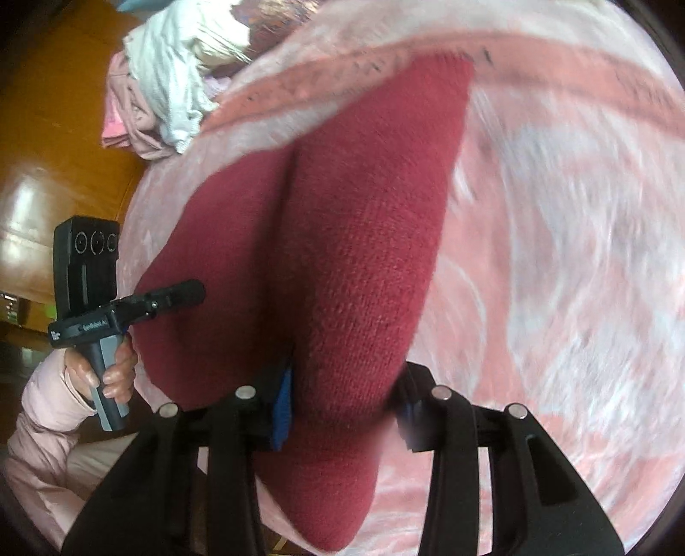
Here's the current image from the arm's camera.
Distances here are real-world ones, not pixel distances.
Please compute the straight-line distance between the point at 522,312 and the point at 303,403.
13.3 centimeters
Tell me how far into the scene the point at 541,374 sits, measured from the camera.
11.6 centimeters
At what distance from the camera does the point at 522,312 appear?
13.0 centimeters
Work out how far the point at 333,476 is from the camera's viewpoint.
8.4 centimeters
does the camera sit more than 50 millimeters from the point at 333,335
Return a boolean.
true
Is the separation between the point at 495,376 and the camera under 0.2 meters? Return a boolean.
true
